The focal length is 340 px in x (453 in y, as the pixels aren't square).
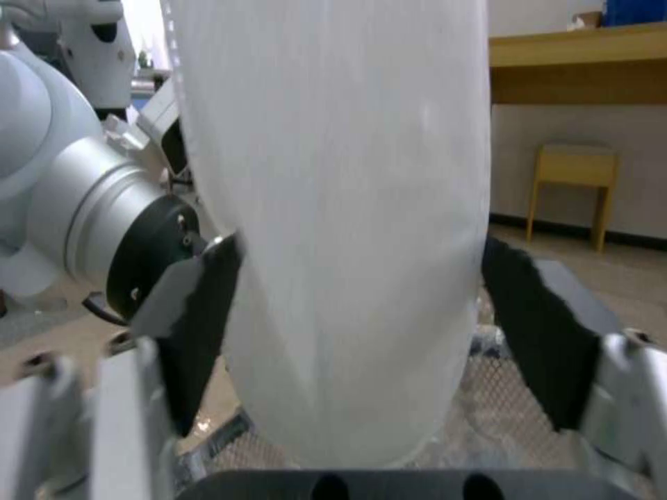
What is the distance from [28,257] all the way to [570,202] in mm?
2344

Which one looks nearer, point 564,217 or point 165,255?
point 165,255

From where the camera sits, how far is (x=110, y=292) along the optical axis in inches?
7.67

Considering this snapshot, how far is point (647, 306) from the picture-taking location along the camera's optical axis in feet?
4.07

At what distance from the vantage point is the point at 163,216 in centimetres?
20.1

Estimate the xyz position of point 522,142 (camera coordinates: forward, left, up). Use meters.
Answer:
(2.056, -1.143, 0.497)

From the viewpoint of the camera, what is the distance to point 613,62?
149.8 cm

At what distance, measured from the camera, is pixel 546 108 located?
1969mm

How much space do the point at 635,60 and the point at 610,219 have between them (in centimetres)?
68.7

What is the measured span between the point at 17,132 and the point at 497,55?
6.359 feet

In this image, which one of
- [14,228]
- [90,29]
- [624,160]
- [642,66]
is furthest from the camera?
[624,160]

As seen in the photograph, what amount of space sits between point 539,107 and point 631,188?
1.873ft

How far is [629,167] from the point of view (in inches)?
71.45

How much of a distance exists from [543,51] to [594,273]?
2.664 feet

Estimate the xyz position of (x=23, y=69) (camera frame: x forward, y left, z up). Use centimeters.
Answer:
(20.4, 18.7, 8.2)

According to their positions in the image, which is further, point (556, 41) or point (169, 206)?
point (556, 41)

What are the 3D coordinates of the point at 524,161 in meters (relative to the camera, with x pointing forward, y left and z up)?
(2.065, -1.156, 0.410)

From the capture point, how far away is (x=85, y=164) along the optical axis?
196 millimetres

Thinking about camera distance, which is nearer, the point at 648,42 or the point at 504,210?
the point at 648,42

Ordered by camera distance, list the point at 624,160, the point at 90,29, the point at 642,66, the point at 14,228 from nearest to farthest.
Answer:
1. the point at 14,228
2. the point at 90,29
3. the point at 642,66
4. the point at 624,160

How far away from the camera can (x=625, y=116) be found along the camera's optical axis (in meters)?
1.79

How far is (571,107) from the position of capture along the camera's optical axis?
190.7cm

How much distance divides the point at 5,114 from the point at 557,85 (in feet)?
7.03
